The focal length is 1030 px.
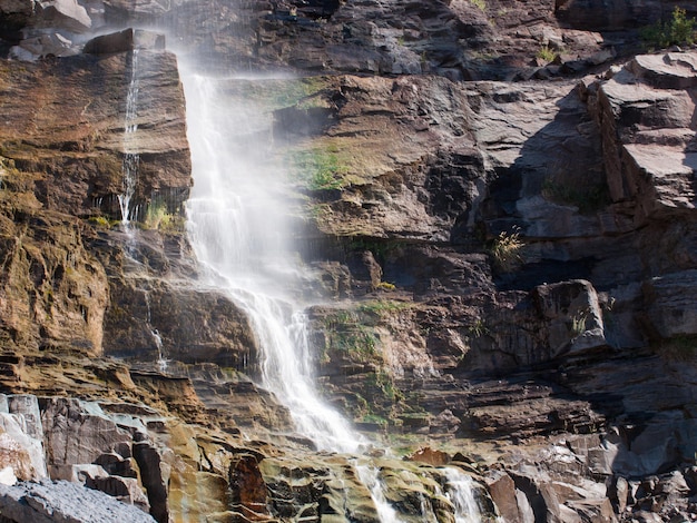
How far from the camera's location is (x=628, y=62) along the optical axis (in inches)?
1047

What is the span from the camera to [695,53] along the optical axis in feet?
88.6

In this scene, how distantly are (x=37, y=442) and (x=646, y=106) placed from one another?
17.5 metres

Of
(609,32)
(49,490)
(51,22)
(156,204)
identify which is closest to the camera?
(49,490)

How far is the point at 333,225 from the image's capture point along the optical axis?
79.9 feet

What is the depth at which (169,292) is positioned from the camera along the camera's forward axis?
1966 cm

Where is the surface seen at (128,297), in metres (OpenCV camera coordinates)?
(-4.13, 0.68, 19.28)

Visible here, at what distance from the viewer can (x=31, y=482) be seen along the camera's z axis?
12.2 metres

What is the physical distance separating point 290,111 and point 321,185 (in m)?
2.49

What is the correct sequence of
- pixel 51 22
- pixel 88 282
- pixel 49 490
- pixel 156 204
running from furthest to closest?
pixel 51 22, pixel 156 204, pixel 88 282, pixel 49 490

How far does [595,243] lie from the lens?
24891 millimetres

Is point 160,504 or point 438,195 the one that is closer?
point 160,504

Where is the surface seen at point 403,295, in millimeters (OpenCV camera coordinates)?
(1275, 786, 23750)

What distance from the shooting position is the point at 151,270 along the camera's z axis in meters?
20.2

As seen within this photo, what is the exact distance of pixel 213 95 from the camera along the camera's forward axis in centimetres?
2650

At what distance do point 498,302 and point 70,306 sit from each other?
9737mm

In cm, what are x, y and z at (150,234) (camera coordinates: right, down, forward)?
(-405, -56, 2103)

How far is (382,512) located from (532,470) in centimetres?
476

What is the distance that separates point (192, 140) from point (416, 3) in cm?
974

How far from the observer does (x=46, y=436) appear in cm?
1359

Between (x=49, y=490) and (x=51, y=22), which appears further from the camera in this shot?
(x=51, y=22)

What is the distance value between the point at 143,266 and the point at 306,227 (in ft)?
16.9

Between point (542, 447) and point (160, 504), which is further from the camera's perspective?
point (542, 447)
